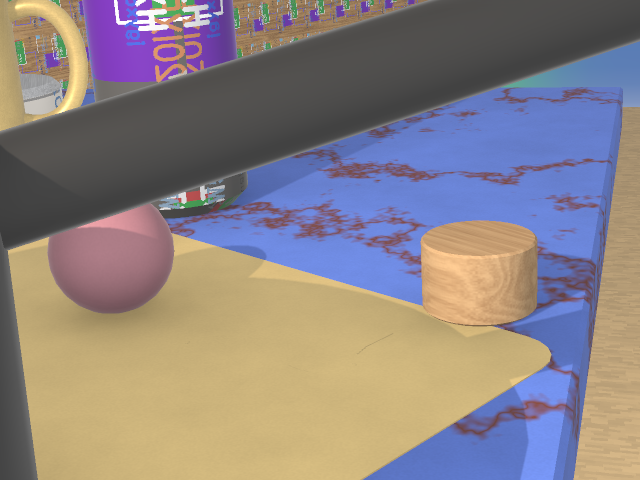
(1) For this image, determine the depth of the cylinder at pixel (479, 272). Roughly is fine.
Solution: I'd say 13 inches.
(2) What's the range from the camera to the ball at pixel (113, 260)? Roughly is fine.
Solution: Looks like 13 inches.
(3) The surface at (98, 147) — depth? Roughly is fine.
Solution: I'd say 8 inches.
(4) So how far away from us is the surface at (233, 396) in this picture? Roughly is fine.
Solution: Its depth is about 12 inches.
(5) Between the surface at (57, 452) and the surface at (249, 201), how much farther out is the latter? Roughly is fine.
Solution: Around 8 inches deeper.
(6) What distance separates the ball at pixel (113, 260) from the cylinder at pixel (479, 272)? Roughly is fine.
Solution: It comes to 5 inches.
